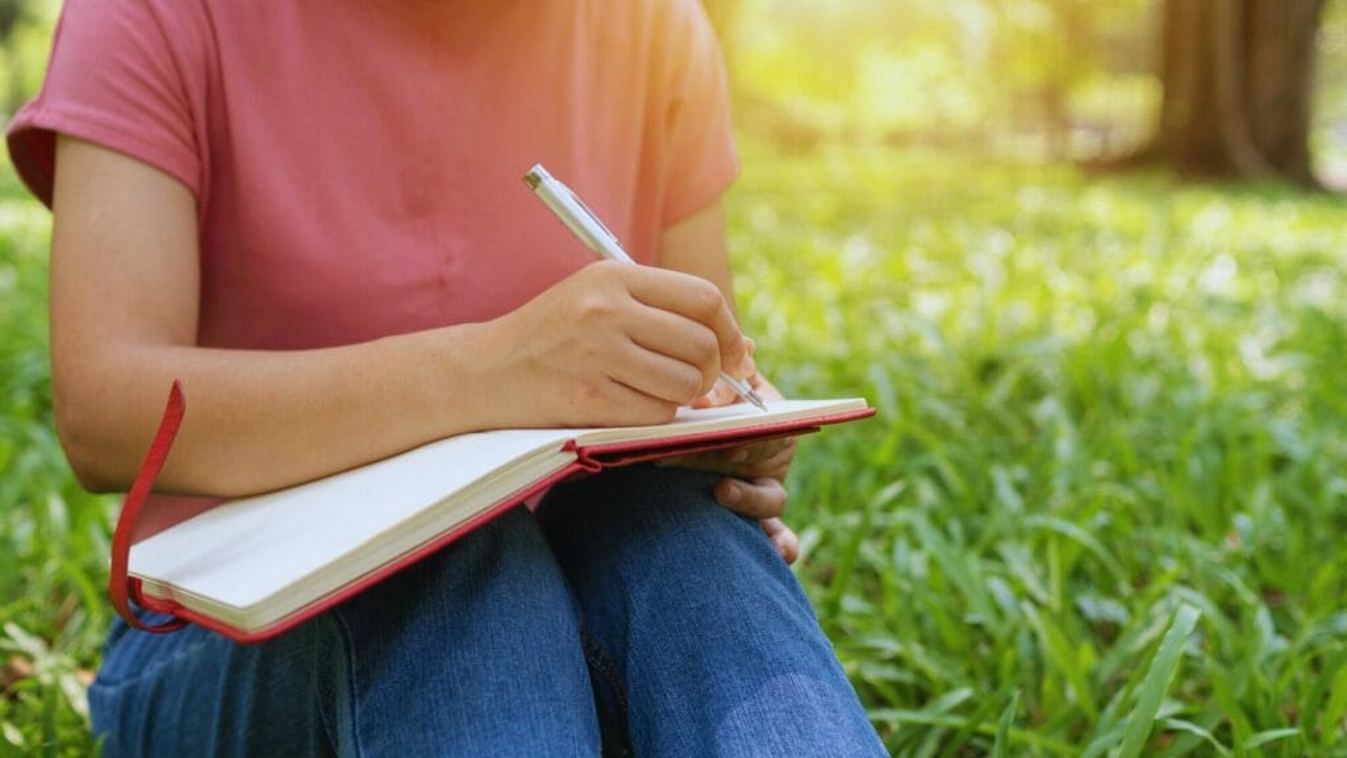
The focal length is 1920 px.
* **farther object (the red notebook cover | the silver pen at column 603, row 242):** The silver pen
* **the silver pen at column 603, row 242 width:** 0.9 centimetres
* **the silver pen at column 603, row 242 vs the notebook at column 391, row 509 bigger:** The notebook
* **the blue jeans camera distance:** 72.8 centimetres
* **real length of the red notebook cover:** 27.9 centimetres
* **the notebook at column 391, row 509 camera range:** 66.7 centimetres
